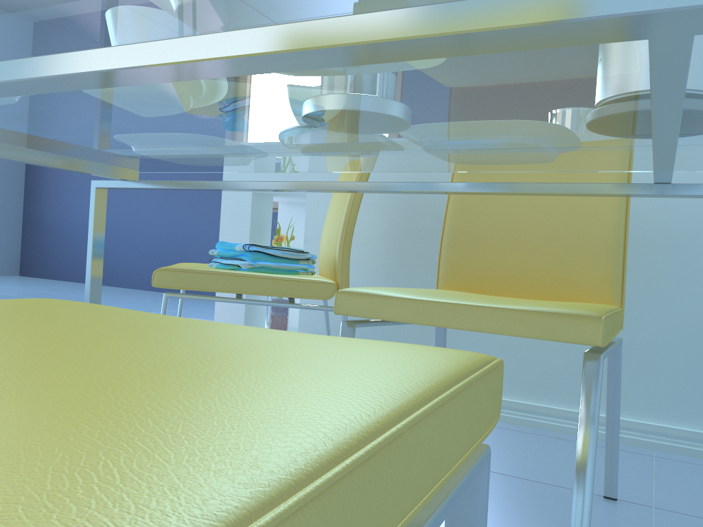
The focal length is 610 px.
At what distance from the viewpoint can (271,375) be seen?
0.26 metres

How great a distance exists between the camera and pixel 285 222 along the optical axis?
2.43 meters

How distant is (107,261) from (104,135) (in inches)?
195

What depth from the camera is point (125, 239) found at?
536 centimetres

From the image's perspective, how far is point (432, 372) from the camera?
0.29 meters

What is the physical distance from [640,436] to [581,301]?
0.60m

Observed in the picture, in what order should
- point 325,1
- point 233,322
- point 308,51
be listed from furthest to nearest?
point 233,322, point 325,1, point 308,51

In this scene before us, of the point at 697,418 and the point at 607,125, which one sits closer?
the point at 607,125

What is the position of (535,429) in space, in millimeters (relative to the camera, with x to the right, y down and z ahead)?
(490, 441, 1620)

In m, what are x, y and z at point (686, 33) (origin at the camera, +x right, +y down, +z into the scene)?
(0.14, -0.10, 0.26)

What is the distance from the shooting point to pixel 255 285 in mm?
1288

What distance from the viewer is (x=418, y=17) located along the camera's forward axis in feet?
0.94

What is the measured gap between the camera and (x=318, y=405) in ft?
0.71

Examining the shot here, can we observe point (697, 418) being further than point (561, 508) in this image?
Yes

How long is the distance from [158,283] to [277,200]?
1126mm

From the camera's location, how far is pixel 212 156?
0.99 metres

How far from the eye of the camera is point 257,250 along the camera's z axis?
1.35 metres

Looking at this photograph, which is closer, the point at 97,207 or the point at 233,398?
the point at 233,398

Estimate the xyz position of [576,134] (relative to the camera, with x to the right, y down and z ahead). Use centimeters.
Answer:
(24, -14, 65)

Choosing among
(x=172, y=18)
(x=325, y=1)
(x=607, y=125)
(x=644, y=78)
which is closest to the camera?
(x=325, y=1)

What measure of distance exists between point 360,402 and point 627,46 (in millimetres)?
305

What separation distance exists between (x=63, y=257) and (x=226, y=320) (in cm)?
427

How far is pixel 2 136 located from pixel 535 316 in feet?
2.71
